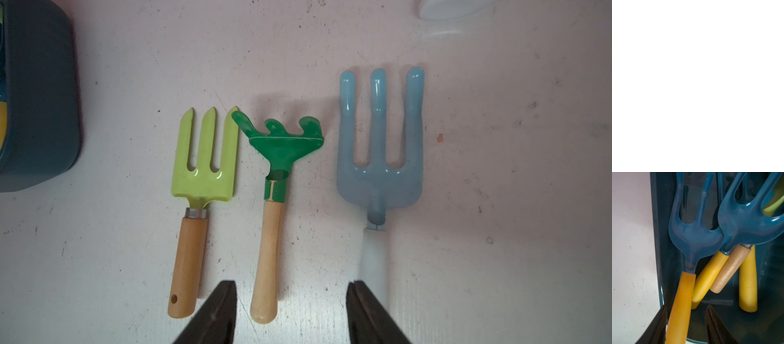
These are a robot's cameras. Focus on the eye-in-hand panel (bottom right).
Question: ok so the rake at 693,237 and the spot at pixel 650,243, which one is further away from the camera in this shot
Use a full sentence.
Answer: For the rake at 693,237 versus the spot at pixel 650,243, the deeper object is the spot at pixel 650,243.

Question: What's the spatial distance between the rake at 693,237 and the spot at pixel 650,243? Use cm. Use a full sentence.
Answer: Going straight from the rake at 693,237 to the spot at pixel 650,243 covers 8.6 cm.

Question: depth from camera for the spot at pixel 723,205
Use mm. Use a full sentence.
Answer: Looking through the camera, the spot at pixel 723,205 is about 115 mm away.

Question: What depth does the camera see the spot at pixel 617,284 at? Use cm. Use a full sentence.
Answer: Along the camera's viewing axis, the spot at pixel 617,284 is 17.6 cm out.

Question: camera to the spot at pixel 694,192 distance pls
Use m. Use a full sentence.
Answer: The depth of the spot at pixel 694,192 is 0.137 m.

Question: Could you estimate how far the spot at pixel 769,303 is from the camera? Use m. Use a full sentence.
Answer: Seen from the camera, the spot at pixel 769,303 lies at a depth of 0.160 m.

